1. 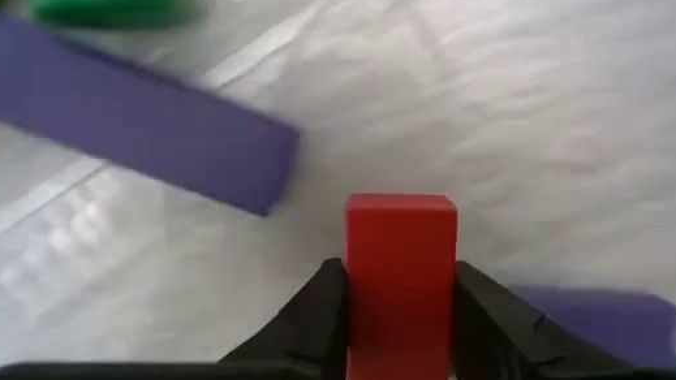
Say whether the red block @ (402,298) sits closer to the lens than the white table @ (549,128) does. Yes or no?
Yes
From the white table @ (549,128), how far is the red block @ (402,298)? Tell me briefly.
Looks like 7.0 centimetres.
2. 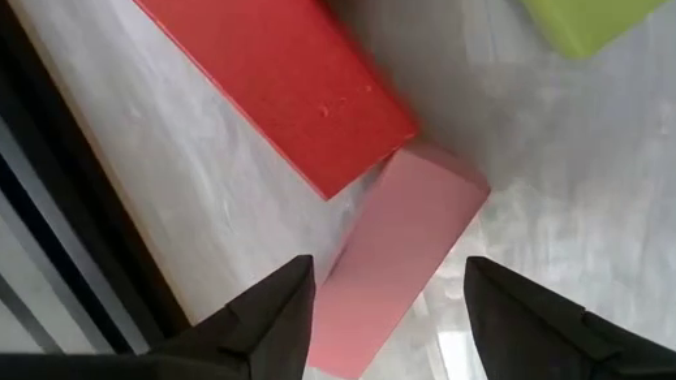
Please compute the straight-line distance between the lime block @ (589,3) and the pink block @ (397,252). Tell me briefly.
roughly 6.7 centimetres
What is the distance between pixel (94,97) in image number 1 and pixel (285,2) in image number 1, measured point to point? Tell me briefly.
Roughly 5.3 centimetres in a straight line.
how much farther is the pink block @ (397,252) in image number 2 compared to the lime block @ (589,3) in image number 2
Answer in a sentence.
The pink block @ (397,252) in image number 2 sits 2.6 centimetres further back.
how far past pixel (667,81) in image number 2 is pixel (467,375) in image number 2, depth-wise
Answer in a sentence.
That's about 4.6 centimetres.
